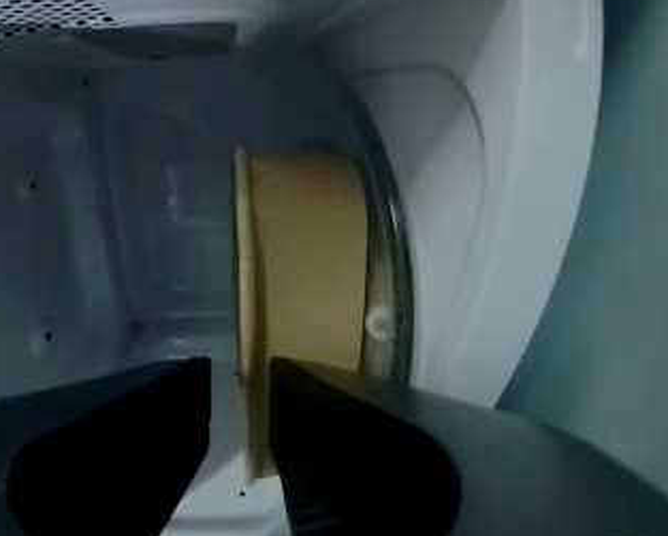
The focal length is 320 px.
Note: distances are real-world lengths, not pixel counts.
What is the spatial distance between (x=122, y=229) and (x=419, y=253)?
0.301 metres

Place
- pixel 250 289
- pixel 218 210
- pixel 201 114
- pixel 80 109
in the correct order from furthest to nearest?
pixel 218 210 → pixel 201 114 → pixel 80 109 → pixel 250 289

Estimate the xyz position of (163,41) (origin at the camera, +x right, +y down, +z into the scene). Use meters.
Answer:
(-0.076, -0.107, 0.113)

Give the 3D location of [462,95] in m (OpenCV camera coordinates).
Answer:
(0.034, -0.040, 0.074)

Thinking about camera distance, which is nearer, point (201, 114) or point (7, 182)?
point (7, 182)

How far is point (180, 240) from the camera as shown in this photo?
1.043ft

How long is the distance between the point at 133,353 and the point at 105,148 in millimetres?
224

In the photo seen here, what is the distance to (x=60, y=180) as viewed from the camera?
18.5 cm

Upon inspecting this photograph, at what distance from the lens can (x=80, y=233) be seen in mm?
223

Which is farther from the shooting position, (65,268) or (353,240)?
(65,268)

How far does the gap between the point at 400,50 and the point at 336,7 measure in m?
0.024

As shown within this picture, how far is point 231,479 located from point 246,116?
321 millimetres

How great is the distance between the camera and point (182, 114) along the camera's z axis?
0.838 ft

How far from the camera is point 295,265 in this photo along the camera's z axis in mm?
111

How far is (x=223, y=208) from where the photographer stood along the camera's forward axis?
1.035ft

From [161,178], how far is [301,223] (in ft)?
0.794

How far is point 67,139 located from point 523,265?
11.40 inches

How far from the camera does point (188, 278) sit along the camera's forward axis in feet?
1.125

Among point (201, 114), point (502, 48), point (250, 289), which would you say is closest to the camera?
point (502, 48)

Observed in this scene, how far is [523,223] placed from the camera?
0.074m

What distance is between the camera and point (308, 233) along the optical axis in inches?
4.40

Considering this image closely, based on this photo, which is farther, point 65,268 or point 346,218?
point 65,268

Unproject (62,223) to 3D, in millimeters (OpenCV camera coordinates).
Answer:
(-213, -29, 196)
